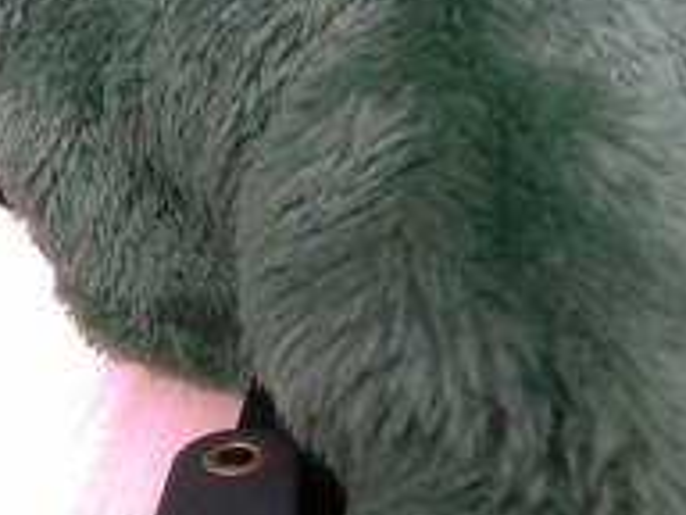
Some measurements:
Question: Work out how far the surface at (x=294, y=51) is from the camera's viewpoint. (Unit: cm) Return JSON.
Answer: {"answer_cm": 7.9}

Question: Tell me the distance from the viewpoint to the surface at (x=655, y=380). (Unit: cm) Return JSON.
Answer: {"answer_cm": 6.2}

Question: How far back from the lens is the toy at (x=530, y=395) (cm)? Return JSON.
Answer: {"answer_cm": 6.2}

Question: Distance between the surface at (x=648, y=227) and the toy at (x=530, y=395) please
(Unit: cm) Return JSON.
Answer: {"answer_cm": 1.9}

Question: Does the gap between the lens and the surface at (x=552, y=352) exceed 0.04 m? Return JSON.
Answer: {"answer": true}

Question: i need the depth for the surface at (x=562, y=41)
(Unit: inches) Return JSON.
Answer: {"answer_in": 2.9}

